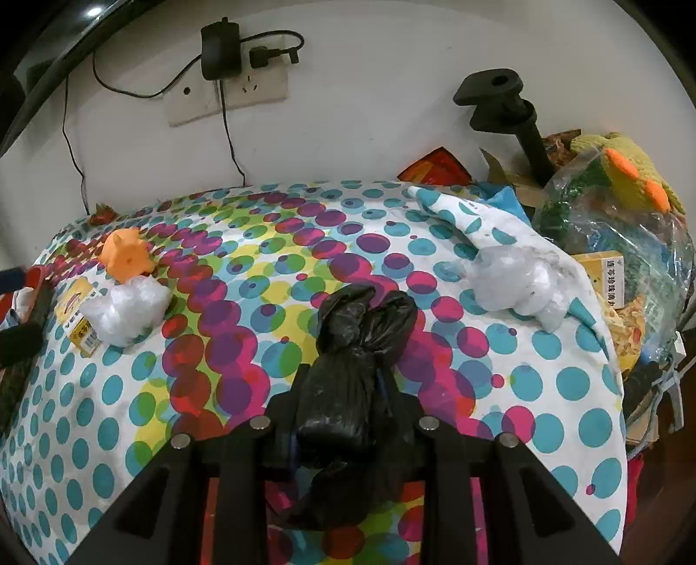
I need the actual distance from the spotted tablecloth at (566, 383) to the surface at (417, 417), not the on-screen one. That's roughly 0.126 meters.
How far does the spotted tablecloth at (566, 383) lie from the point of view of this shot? Close to 0.120 meters.
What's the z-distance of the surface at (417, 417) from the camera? It's roughly 0.078 meters from the lens.
